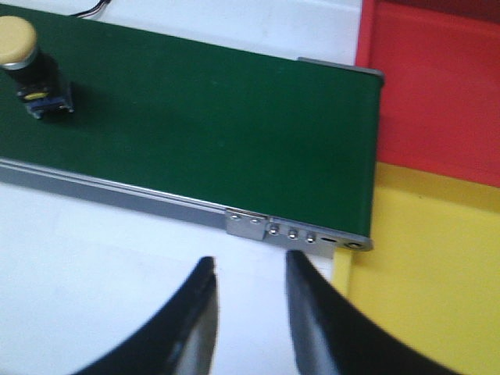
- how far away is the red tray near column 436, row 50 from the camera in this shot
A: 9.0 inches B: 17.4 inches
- B: 17.4 inches
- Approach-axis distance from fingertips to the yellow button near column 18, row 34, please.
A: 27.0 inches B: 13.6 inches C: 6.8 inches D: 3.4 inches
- C: 6.8 inches
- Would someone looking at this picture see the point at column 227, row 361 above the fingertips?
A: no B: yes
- A: no
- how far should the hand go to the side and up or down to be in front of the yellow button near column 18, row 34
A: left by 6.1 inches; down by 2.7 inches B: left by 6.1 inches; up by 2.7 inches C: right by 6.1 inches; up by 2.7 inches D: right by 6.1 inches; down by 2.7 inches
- B: left by 6.1 inches; up by 2.7 inches
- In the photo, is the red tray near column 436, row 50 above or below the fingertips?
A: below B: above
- B: above
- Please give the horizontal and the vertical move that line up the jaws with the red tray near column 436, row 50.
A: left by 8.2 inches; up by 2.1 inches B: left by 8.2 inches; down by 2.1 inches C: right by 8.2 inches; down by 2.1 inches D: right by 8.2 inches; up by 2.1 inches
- D: right by 8.2 inches; up by 2.1 inches
